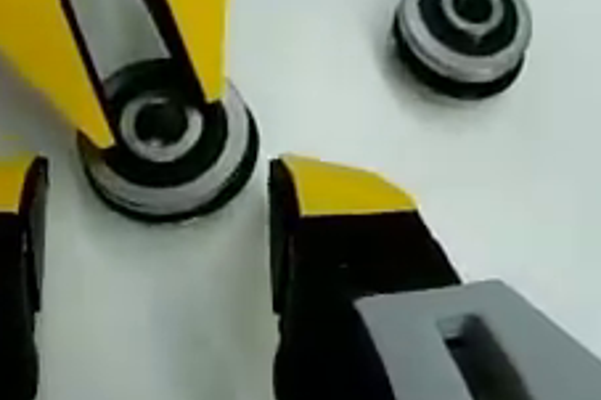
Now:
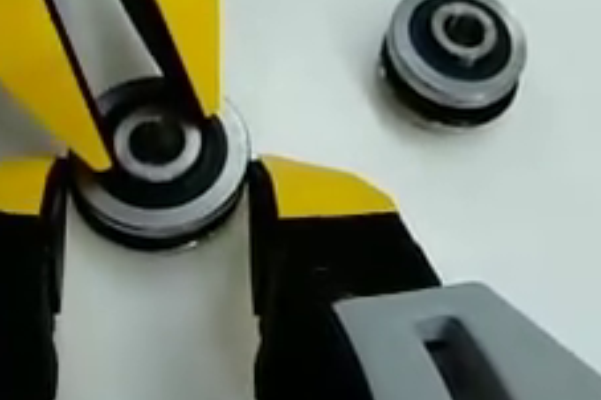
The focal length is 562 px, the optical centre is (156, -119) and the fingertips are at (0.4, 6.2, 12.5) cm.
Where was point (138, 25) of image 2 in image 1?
[151, 9]
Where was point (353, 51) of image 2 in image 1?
[365, 21]
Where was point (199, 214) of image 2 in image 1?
[201, 192]
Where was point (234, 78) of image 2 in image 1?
[239, 62]
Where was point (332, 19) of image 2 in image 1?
out of view
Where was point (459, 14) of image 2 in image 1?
out of view
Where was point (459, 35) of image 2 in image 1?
[467, 11]
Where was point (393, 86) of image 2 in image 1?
[403, 58]
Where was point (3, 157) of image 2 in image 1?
out of view
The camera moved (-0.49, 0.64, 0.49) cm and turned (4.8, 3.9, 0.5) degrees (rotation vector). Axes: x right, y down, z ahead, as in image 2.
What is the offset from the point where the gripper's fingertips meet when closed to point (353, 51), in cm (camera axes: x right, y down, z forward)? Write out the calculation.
Same point in image 1: (365, 21)
Lens distortion: large, but it mostly cancels out here
Corrected for the turn = (365, 21) rotated by (-4.8, -3.9, -0.5) degrees = (328, 67)
Disparity in x = 328 - 353 = -25 px
Pixels from centre = 328 - 156 = 172 px
Depth = (focal length * move right - pixels from centre * move ahead) / disparity = (562 * (-0.49) - 172 * 0.49) / (-25) = (-275.38 - 84.28) / (-25) = -359.66 / (-25) = 14.4 cm
Right of the camera ≈ 5.4 cm
Down from the camera ≈ 4.7 cm
Offset = (right, down, depth) - fingertips = (5.4, 4.7, 14.4) - (0.4, 6.2, 12.5) = (5.0, -1.5, 1.9) cm
Between the fingers? no
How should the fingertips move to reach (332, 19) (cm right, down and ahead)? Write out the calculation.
Same point in image 1: out of view, so can't triangulate
Depth ≈ 16.5 cm
Right of the camera ≈ 5.4 cm
Down from the camera ≈ 4.3 cm
Offset = (right, down, depth) - fingertips = (5.4, 4.3, 16.5) - (0.4, 6.2, 12.5) = (5.0, -1.9, 4.0) cm
Between the fingers? no
